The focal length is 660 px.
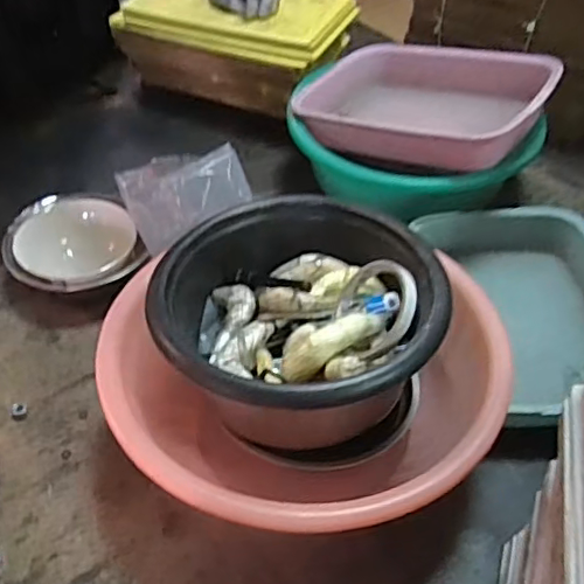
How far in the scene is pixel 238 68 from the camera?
1.172 metres

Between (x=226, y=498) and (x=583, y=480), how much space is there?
26.1 centimetres

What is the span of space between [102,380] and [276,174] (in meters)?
0.580

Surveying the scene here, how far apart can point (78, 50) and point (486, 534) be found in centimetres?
105.1

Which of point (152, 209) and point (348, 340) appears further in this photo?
point (152, 209)

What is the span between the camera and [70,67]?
3.992ft

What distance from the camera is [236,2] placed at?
3.765 ft

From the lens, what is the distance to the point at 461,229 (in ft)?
2.899

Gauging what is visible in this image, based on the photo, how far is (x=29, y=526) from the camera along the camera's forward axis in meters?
0.622

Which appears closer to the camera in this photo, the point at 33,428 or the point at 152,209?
the point at 33,428

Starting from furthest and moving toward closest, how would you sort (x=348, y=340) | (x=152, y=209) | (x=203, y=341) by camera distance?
(x=152, y=209)
(x=203, y=341)
(x=348, y=340)

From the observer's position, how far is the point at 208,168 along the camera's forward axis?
80.1cm

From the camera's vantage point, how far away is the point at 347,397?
1.668 feet

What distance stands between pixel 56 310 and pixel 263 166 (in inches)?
16.75

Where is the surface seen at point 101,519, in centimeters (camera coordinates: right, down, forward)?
(-18.8, 22.4, 62.3)

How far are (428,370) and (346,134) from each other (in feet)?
1.236

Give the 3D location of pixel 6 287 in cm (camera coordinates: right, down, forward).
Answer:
(-37.6, -0.2, 87.2)

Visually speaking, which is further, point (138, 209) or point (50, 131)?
point (50, 131)

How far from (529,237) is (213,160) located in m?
0.417

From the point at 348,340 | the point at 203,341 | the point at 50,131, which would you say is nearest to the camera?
the point at 348,340

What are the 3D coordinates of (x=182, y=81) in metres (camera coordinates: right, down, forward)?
(-0.195, -0.365, 1.227)

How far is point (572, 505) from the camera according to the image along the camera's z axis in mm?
400

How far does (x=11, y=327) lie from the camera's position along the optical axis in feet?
2.696
